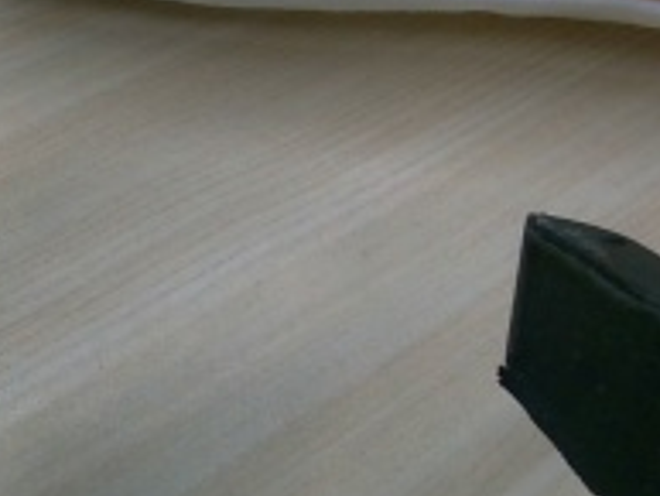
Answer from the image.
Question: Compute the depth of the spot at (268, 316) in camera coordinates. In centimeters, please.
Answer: I'd say 14.2 centimeters.

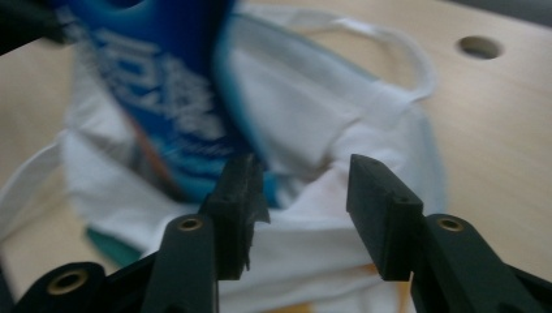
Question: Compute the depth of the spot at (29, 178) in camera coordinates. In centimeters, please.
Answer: I'd say 29.5 centimeters.

